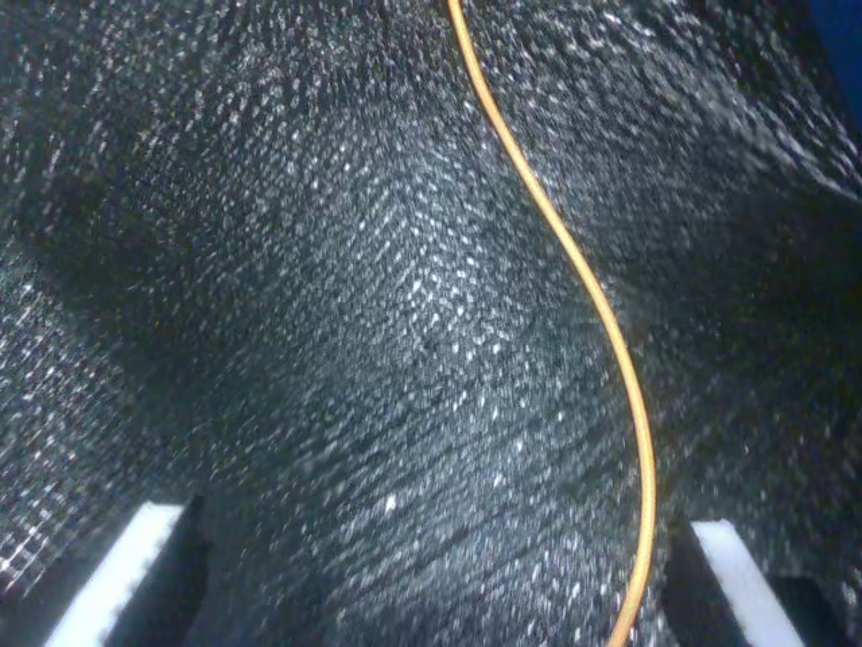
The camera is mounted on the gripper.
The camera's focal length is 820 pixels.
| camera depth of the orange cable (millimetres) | 364 |
